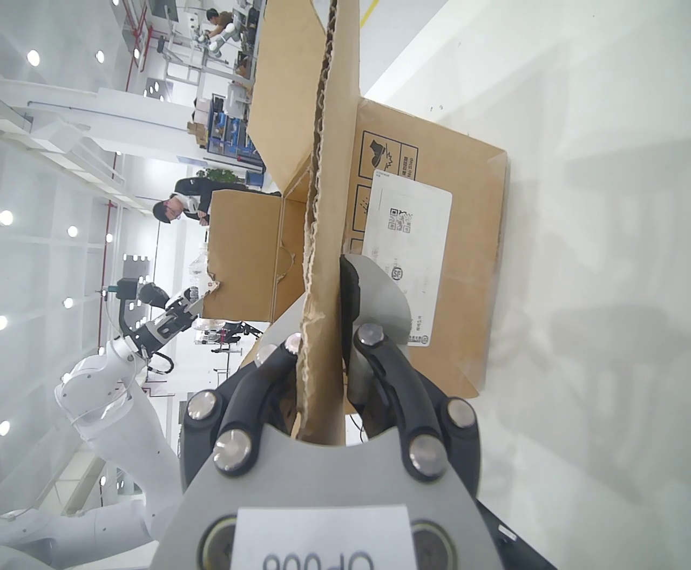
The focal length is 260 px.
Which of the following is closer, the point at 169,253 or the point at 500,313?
the point at 500,313

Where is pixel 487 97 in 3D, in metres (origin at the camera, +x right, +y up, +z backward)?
(0.164, 0.191, -0.262)

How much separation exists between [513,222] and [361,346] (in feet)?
0.73

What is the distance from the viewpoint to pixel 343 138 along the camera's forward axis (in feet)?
0.34

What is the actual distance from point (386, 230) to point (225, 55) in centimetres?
627.5

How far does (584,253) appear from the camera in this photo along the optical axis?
0.18 m

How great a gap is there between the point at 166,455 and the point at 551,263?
0.70m

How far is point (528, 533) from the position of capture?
18.1cm

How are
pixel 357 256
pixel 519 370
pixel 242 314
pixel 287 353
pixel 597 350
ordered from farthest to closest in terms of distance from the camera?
pixel 242 314
pixel 519 370
pixel 597 350
pixel 357 256
pixel 287 353

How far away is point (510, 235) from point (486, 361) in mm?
120

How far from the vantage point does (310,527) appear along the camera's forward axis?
0.04 meters

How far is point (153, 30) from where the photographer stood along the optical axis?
518.3 cm

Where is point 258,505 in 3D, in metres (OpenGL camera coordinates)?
(-0.015, -0.046, -0.049)

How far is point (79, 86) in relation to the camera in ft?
13.23

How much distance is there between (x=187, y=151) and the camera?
16.356ft

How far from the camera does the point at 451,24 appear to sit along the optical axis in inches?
12.35

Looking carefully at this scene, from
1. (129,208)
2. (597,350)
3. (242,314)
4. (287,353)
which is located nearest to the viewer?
(287,353)

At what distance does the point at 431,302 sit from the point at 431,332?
0.03 m

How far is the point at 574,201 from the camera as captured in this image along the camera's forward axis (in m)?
0.18

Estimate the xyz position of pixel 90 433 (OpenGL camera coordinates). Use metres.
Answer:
(-0.420, -0.274, -0.411)

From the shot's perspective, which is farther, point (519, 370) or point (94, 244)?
point (94, 244)

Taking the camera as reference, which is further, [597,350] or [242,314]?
[242,314]

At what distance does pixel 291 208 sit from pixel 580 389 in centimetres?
45.5
